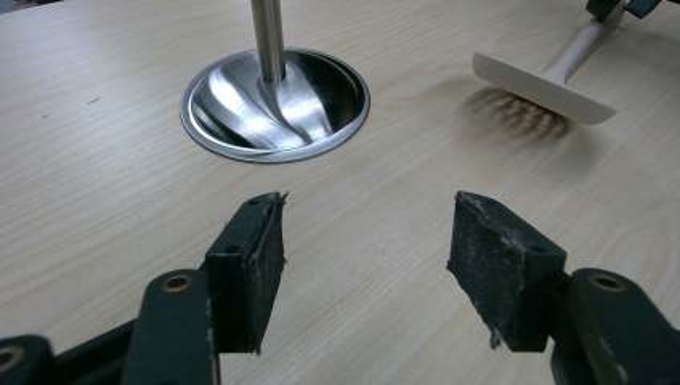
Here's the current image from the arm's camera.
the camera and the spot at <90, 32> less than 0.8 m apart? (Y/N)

Y.

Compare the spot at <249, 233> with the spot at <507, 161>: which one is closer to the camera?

The spot at <249, 233>.

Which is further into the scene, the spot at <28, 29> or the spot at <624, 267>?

The spot at <28, 29>.

